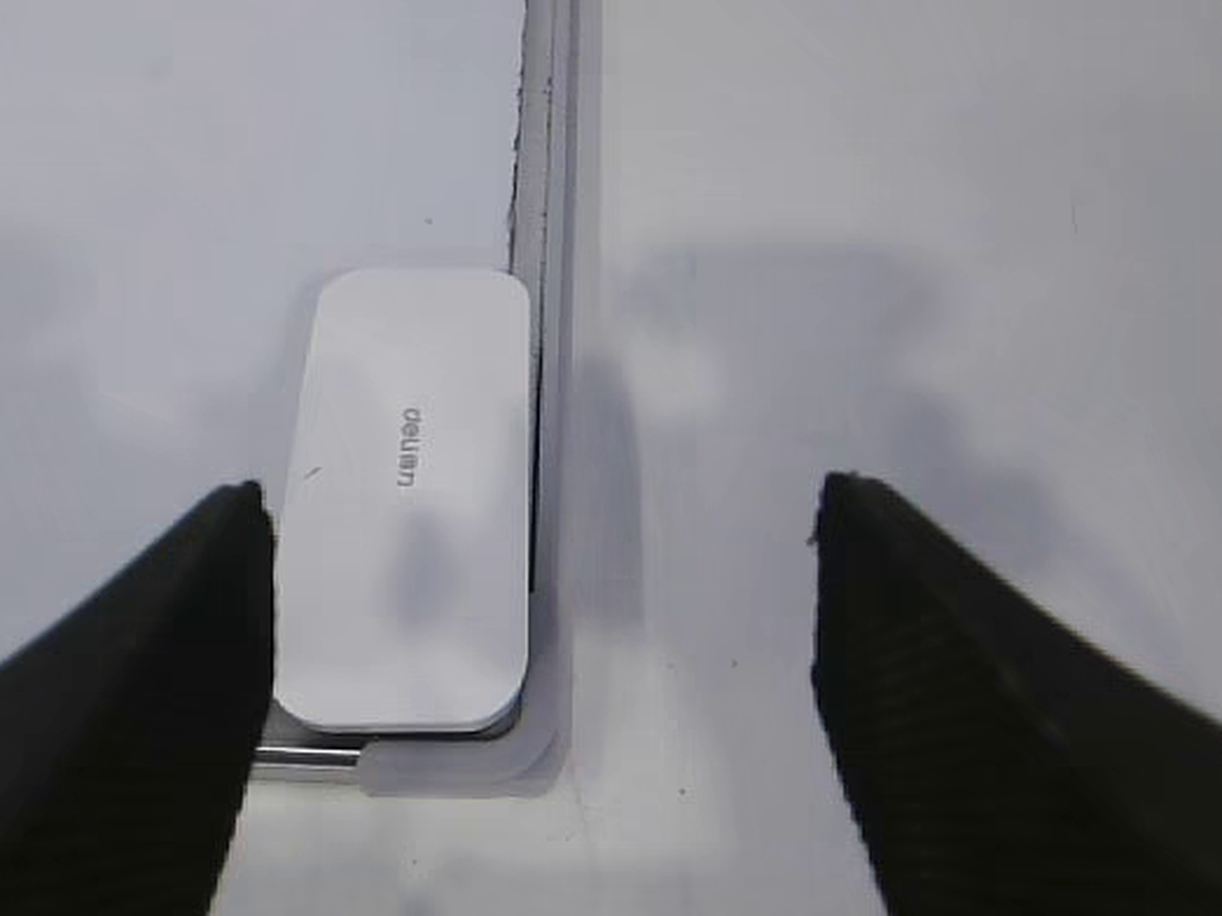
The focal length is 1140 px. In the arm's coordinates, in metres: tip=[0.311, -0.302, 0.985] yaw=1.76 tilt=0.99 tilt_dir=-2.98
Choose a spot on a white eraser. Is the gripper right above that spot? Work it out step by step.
White eraser: pixel (410, 498)
Where the gripper would land: (490, 836)
Error right in the image ≈ -0.022 m
Error up in the image ≈ 0.071 m
Image right, in the arm's axes = (cos(yaw), sin(yaw)) = (cos(1.76), sin(1.76)) = (-0.188, 0.982)
Image up, in the arm's axes = (-sin(yaw), cos(yaw)) = (-0.982, -0.188)
Move = error right · image right + error up · image up = -0.022 · (-0.188, 0.982) + 0.071 · (-0.982, -0.188) = (-0.066, -0.035) m
Target = tip + move = (0.311, -0.302) + (-0.066, -0.035) = (0.245, -0.337) m
Distance to move = √((-0.066)² + (-0.035)²) = 0.075 m
Lined up (within 0.02 m)? 0.075 ≥ 0.02, so no
